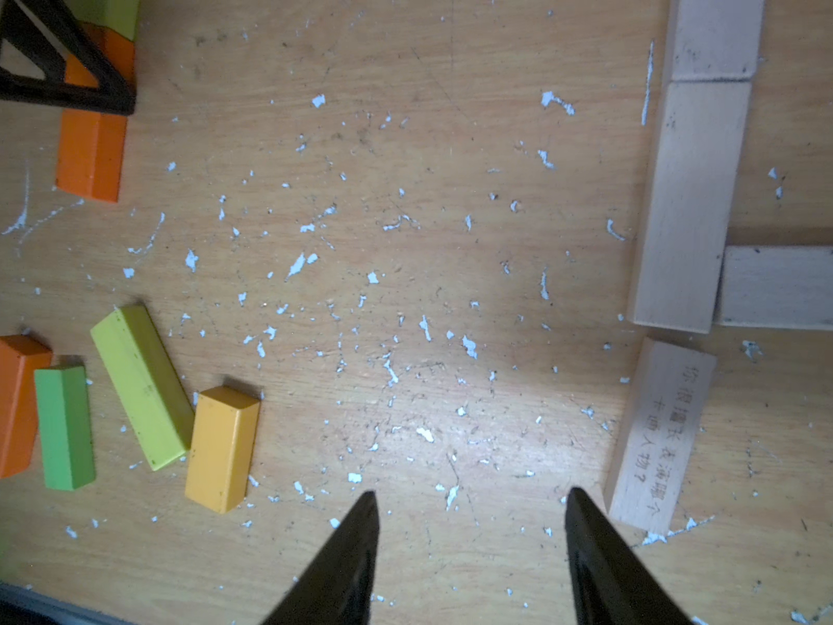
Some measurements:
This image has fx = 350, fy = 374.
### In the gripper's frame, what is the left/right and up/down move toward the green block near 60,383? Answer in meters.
left 0.256 m; down 0.049 m

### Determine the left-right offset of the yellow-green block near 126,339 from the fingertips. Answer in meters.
left 0.197 m

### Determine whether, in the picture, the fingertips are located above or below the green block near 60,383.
below

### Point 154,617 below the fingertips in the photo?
yes

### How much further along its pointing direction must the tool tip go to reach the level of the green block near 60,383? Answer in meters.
~0.114 m

